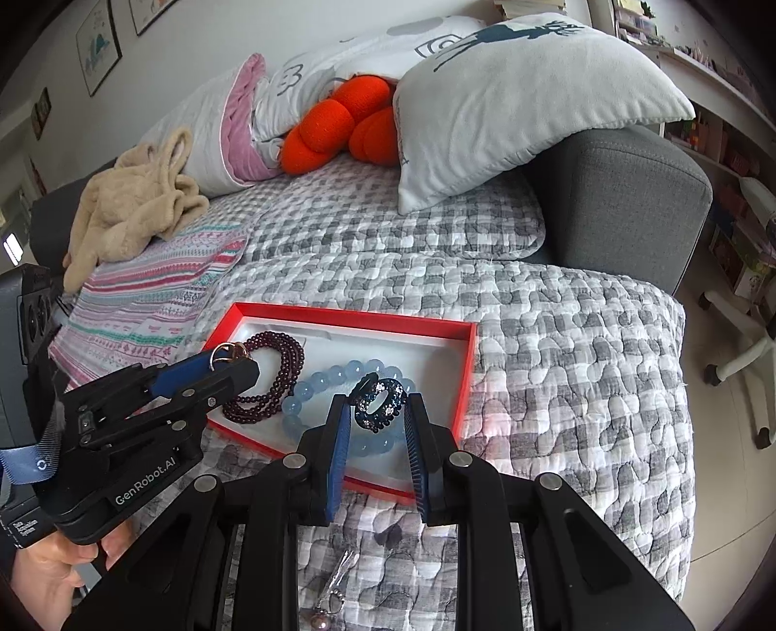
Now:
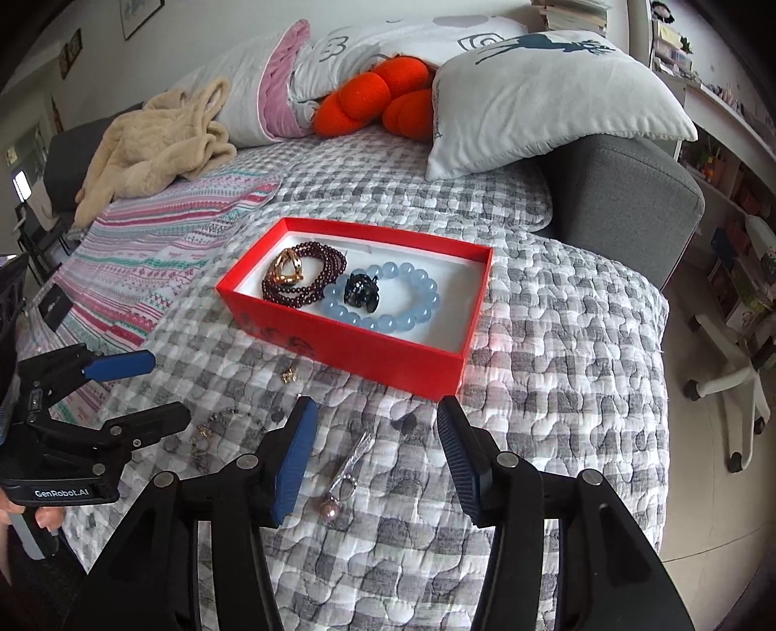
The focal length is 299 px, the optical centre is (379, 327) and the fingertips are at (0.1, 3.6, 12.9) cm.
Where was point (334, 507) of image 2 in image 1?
[325, 620]
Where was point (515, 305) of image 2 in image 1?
[512, 370]
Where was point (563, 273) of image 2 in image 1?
[566, 313]
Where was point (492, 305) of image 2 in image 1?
[484, 375]
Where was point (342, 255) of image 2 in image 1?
[300, 346]
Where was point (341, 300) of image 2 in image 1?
[302, 414]
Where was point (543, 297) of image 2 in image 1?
[546, 351]
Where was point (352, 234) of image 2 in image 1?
[310, 318]
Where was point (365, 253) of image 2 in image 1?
[327, 340]
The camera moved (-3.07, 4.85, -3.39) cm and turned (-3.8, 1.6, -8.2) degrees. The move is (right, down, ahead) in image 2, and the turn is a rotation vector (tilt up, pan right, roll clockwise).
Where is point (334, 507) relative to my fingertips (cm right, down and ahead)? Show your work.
Match in image 1: (325, 620)
Lens distortion: too large to triangulate
Depth by eye ≈ 14.6 cm
Right of the camera ≈ -2.5 cm
Down from the camera ≈ 10.2 cm
From the fingertips = (right, down, depth) - fingertips = (-2.5, 10.2, 14.6) - (0.1, 3.6, 12.9) = (-2.6, 6.6, 1.7) cm
Would the fingertips close on that exact spot? no
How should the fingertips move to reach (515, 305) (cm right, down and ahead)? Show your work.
Match in image 1: (512, 370)
Lens distortion: too large to triangulate
Depth by eye ≈ 23.1 cm
Right of the camera ≈ 11.4 cm
Down from the camera ≈ -1.9 cm
From the fingertips = (right, down, depth) - fingertips = (11.4, -1.9, 23.1) - (0.1, 3.6, 12.9) = (11.3, -5.5, 10.2) cm
Would the fingertips close on that exact spot? no
